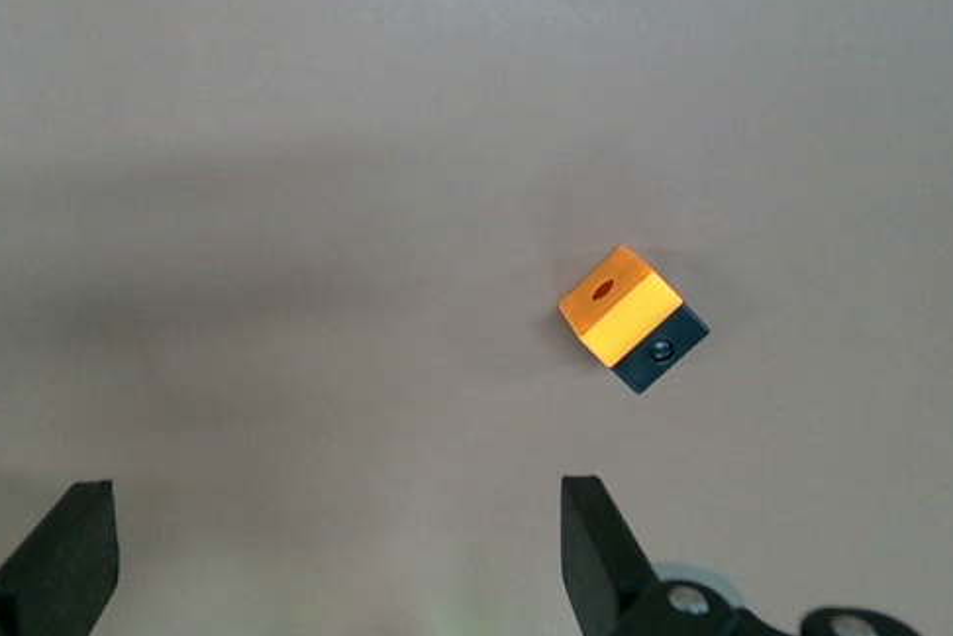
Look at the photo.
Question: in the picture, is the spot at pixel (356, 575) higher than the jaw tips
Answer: No

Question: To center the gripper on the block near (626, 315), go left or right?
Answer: Right

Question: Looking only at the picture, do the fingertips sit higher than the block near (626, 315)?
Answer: No

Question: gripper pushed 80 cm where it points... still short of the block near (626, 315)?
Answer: No

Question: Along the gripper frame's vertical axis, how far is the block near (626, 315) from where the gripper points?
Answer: 5.4 cm down

